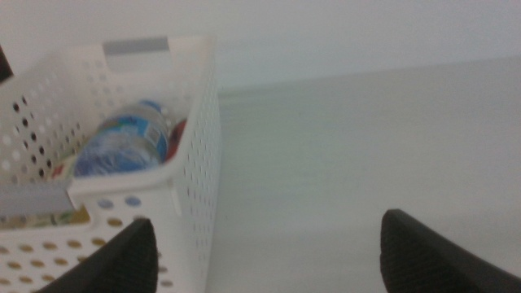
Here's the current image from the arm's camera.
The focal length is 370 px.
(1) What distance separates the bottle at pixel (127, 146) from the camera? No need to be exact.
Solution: 32 centimeters
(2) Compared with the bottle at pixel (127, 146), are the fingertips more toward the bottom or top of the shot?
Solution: bottom
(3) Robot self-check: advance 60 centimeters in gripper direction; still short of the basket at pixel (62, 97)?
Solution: no
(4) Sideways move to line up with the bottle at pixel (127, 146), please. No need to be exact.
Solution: 12 centimeters to the left
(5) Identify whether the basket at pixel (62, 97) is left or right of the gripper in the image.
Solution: left
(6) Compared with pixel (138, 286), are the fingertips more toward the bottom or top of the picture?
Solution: top
